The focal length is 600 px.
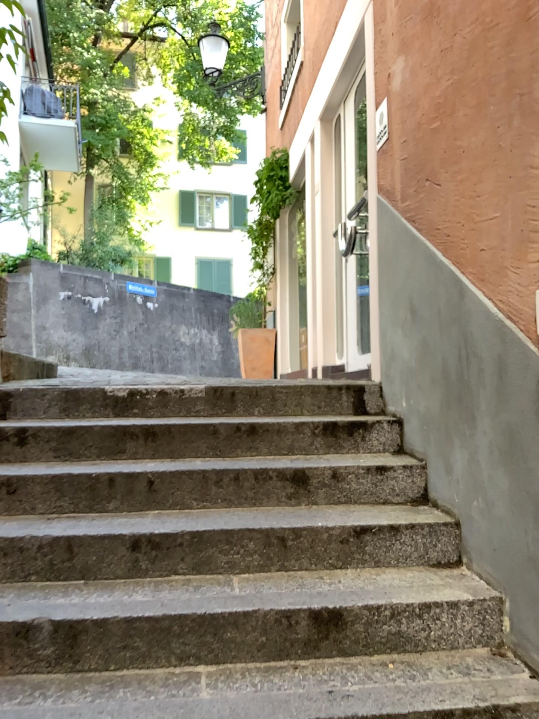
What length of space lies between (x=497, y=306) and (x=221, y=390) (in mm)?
1525

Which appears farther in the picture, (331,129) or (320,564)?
(331,129)

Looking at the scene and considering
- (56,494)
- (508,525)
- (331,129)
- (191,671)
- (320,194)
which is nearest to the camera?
(191,671)

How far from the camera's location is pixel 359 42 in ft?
11.3

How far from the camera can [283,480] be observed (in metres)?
2.47

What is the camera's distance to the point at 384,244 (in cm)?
307

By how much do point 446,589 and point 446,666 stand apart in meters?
0.23

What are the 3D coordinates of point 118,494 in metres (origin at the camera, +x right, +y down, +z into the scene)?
(-0.60, 0.54, 2.36)

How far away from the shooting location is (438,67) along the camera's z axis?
237 centimetres

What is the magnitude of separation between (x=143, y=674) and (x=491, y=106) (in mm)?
2019

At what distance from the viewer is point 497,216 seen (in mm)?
1915

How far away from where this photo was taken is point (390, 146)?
297cm

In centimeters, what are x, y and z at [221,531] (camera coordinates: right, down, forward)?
(-17, 62, 215)

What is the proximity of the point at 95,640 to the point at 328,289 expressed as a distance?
3.29 meters

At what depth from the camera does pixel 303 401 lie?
9.84 ft

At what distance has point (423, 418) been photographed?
8.28 feet

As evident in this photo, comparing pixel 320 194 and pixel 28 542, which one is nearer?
pixel 28 542

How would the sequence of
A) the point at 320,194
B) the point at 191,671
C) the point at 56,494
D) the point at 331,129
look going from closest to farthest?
the point at 191,671, the point at 56,494, the point at 331,129, the point at 320,194

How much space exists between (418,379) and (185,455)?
105cm

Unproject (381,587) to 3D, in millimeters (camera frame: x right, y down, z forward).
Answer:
(356, 734, 1932)

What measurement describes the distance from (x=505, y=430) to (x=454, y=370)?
16.3 inches

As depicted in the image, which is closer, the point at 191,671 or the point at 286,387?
the point at 191,671

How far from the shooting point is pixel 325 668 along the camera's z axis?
5.62ft
